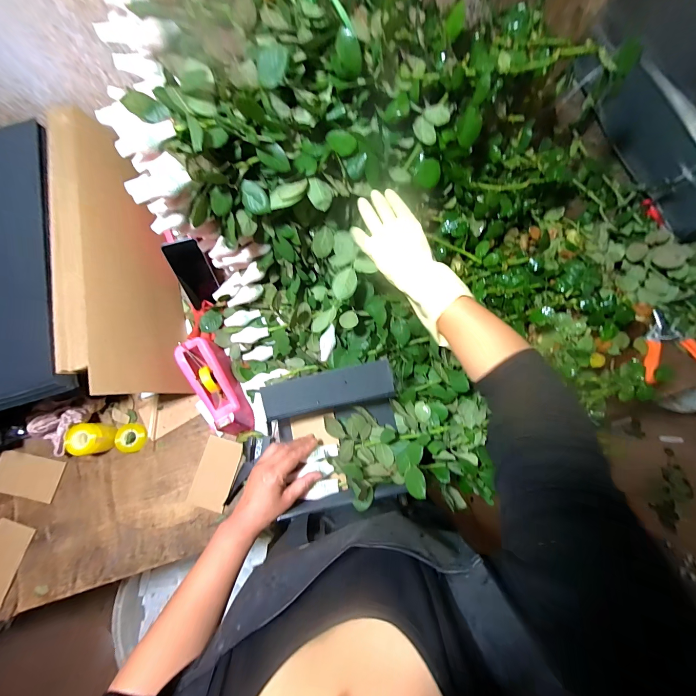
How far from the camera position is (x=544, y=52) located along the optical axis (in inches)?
20.25

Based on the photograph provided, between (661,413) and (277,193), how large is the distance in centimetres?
187.0

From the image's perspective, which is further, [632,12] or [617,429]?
[617,429]

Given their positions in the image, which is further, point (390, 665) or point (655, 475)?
point (655, 475)

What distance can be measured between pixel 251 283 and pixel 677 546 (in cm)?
190.5

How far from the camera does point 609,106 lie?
0.791 meters

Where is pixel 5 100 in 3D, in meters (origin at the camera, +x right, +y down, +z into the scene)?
(-0.671, -0.486, 0.602)

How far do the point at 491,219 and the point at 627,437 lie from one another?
4.782 ft

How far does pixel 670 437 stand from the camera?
141.9 cm

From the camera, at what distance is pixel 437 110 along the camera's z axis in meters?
0.506

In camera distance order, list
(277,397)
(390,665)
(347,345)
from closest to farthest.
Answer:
(390,665), (277,397), (347,345)

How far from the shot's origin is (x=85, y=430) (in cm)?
62.2

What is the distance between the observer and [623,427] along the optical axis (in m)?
1.442

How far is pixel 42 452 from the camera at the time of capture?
64.9 centimetres

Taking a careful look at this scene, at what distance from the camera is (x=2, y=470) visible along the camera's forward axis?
2.119 feet

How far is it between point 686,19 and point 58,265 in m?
1.483

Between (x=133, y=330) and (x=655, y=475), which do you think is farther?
(x=655, y=475)

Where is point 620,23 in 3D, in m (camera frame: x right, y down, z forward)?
(0.684, -0.813, 0.769)

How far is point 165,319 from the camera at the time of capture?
0.655m

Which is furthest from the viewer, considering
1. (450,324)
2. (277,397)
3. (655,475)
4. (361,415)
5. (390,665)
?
(655,475)

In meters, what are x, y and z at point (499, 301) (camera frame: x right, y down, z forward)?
(0.336, -0.102, 0.677)

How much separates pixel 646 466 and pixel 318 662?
6.179 feet

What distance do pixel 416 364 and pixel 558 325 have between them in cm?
36.6
